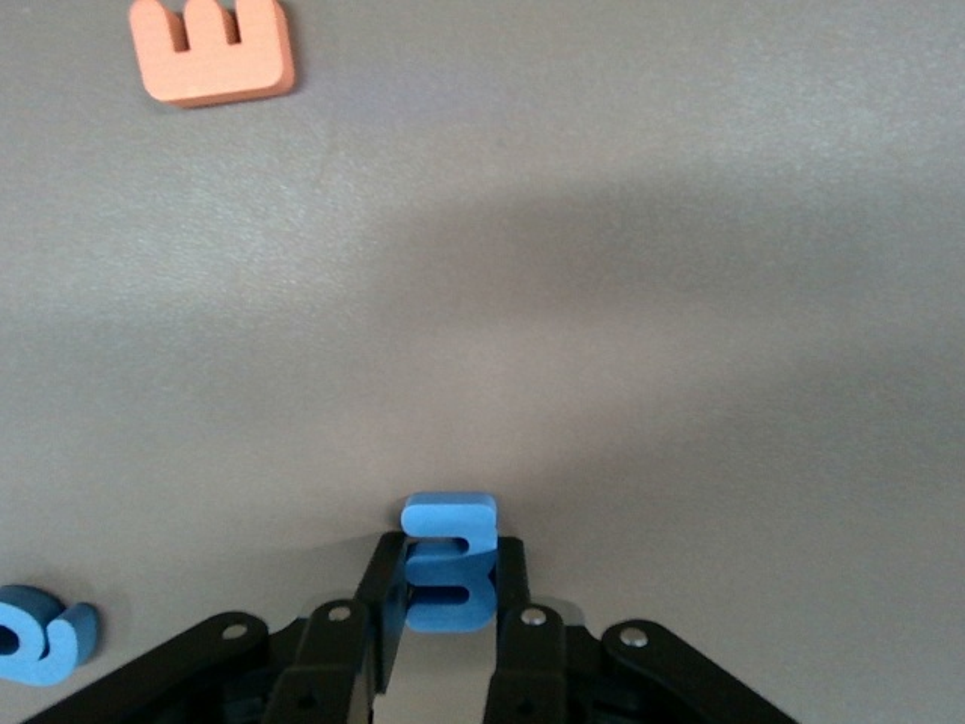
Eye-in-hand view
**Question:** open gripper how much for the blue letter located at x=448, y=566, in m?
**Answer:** 0.023 meters

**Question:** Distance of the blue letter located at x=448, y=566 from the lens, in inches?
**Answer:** 5.8 inches

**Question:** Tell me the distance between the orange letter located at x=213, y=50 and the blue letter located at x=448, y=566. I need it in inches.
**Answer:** 5.1 inches

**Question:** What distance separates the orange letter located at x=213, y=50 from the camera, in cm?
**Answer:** 12.5 centimeters

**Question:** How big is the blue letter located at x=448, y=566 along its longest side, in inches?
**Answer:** 1.4 inches

